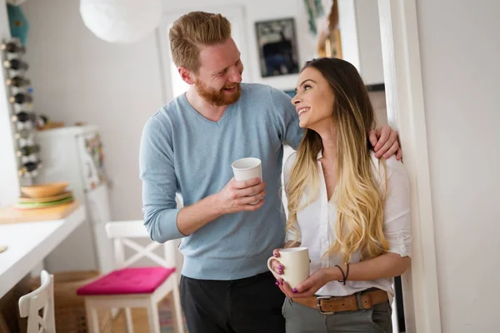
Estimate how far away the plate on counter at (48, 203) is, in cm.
355.3
